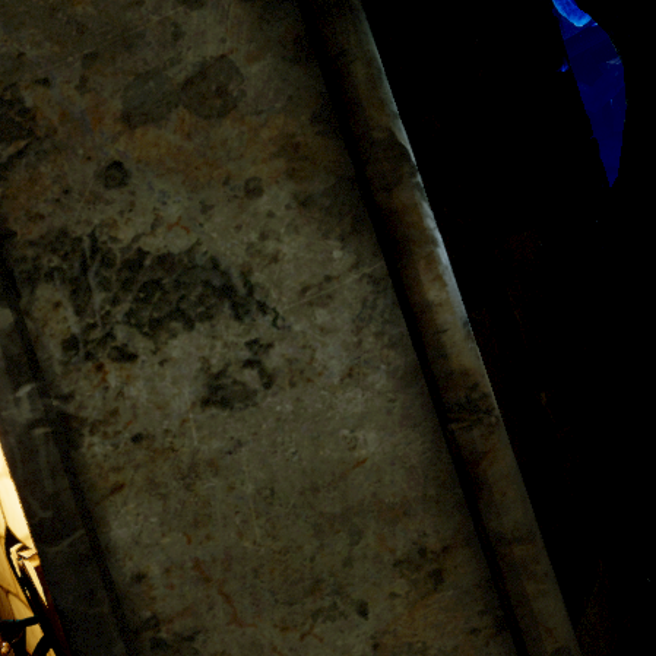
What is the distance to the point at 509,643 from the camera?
2.63 ft

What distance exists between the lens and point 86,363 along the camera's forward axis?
2.47 ft

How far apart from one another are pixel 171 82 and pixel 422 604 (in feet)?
3.19

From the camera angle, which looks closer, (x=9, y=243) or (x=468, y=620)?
(x=9, y=243)

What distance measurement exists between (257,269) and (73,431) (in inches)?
16.2

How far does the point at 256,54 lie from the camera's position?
2.59 feet

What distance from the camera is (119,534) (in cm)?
75

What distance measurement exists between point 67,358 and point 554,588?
2.92ft

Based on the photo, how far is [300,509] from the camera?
777mm

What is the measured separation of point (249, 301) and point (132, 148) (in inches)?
12.7

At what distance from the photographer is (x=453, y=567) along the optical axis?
80 cm

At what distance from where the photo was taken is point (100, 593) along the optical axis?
2.37ft

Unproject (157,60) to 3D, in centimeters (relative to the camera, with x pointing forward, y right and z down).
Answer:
(78, -29, -45)

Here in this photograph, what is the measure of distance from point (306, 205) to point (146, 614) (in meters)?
0.74

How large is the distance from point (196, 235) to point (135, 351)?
0.22 metres

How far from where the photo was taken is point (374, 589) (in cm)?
78

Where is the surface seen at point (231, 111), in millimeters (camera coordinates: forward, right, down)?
(785, -164, -363)

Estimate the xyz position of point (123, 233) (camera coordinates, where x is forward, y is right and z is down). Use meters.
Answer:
(0.76, -0.34, -0.16)

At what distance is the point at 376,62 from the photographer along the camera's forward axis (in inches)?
30.9
